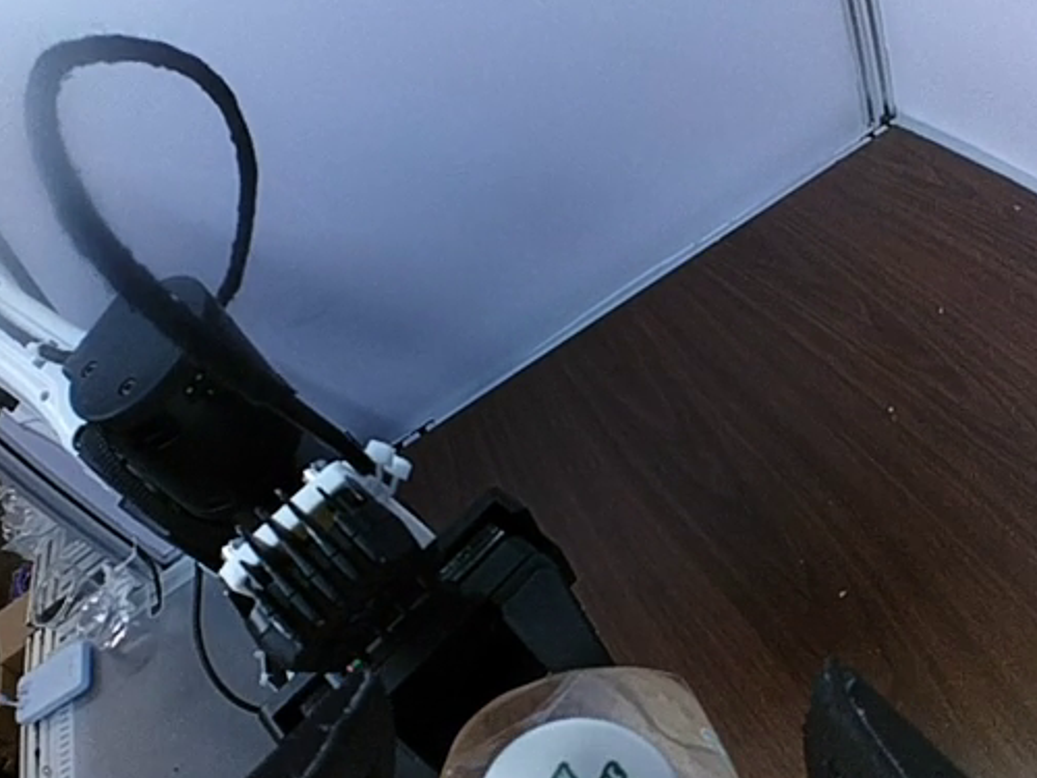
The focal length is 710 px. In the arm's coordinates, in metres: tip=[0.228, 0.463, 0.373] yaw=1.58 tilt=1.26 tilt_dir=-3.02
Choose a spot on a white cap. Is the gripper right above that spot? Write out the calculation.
White cap: at (575, 776)
Going straight down, the gripper lands at: (600, 713)
Offset right in the image ~ -0.003 m
Offset up in the image ~ -0.010 m
Image right, in the arm's axes = (cos(yaw), sin(yaw)) = (cos(1.58), sin(1.58)) = (-0.009, 1.000)
Image up, in the arm's axes = (-sin(yaw), cos(yaw)) = (-1.000, -0.009)
Move = offset right * image right + offset up * image up = -0.003 * (-0.009, 1.000) + (-0.010) * (-1.000, -0.009) = (0.010, -0.003) m
New position = tip + move = (0.228, 0.463) + (0.010, -0.003) = (0.238, 0.460) m
Length of the move = sqrt(0.010**2 + (-0.003)**2) = 0.010 m
Lined up (within 0.02 m)? 0.010 < 0.02, so yes
